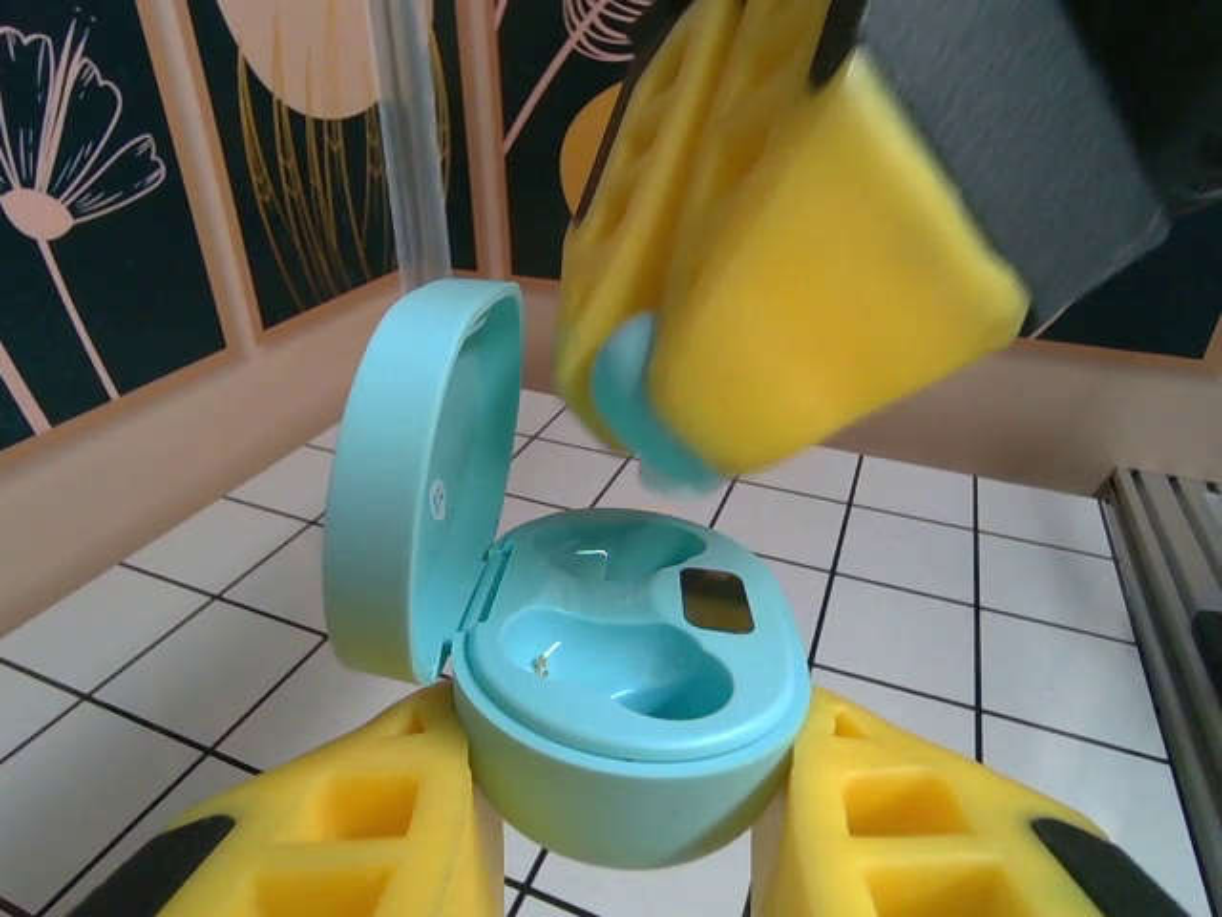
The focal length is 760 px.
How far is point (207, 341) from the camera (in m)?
0.624
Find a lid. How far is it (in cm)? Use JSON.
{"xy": [411, 478], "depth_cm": 7.6}
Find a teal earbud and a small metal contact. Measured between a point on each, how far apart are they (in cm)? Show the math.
Teal earbud: at (631, 392), depth ~ 8.5 cm
Small metal contact: at (541, 663), depth ~ 8.7 cm
Gap in the image plane ~ 3.3 cm
Depth gap = 8.7 - 8.5 = 0.2 cm
Straight-line distance = sqrt(gap in the image plane**2 + depth gap**2) = sqrt(3.3**2 + 0.2**2) = 3.3 cm
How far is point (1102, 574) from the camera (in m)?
0.562
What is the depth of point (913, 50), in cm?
7.0
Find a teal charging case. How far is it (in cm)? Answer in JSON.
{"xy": [640, 688], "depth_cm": 8.7}
